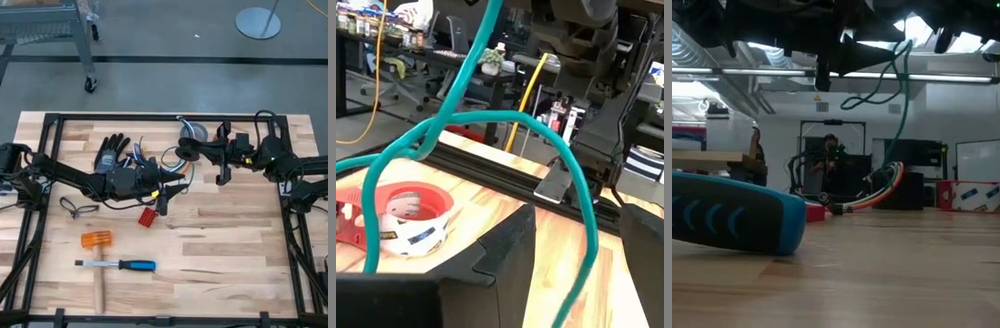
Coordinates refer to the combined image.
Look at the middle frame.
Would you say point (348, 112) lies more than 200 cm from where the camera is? yes
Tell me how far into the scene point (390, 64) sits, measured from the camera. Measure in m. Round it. About 3.25 m from the camera.
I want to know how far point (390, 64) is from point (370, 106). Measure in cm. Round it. Around 50 cm.
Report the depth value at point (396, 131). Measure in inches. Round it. Around 109 in.
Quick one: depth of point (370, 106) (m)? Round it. Close to 3.11 m.
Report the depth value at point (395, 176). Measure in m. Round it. It's roughly 0.53 m from the lens.
